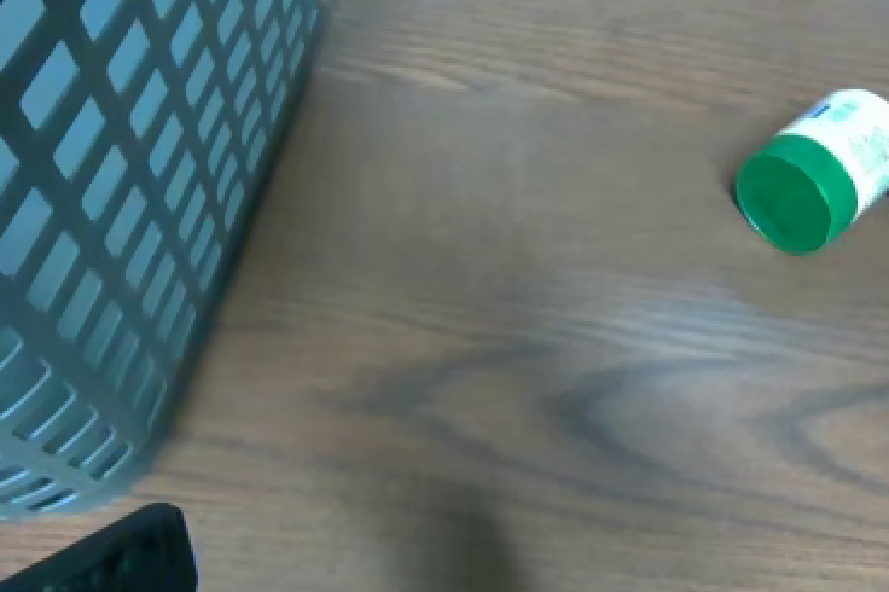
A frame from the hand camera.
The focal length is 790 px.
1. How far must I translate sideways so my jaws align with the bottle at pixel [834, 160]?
Right: 14.8 centimeters.
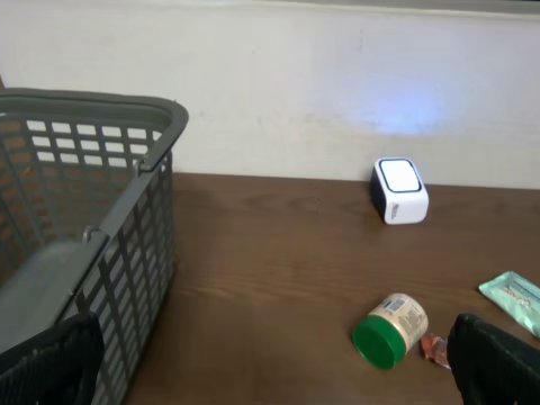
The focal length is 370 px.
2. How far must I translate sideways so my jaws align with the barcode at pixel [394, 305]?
Right: 16.2 centimeters.
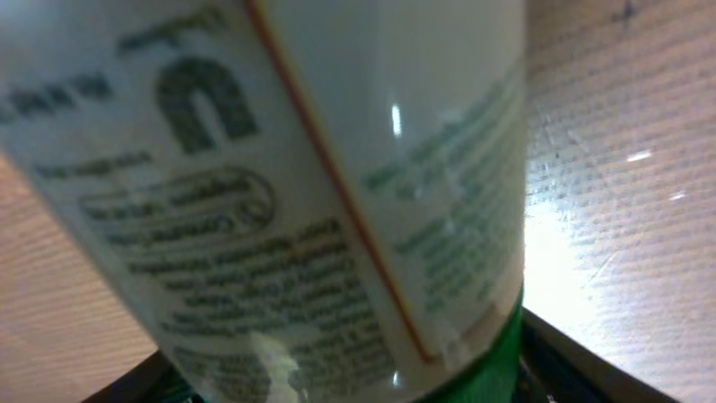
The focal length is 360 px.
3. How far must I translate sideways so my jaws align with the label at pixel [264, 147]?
Left: 1.1 centimeters.
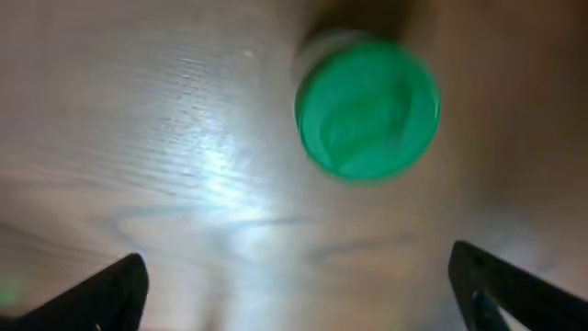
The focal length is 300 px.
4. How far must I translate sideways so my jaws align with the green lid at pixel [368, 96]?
Right: 3.4 centimeters.
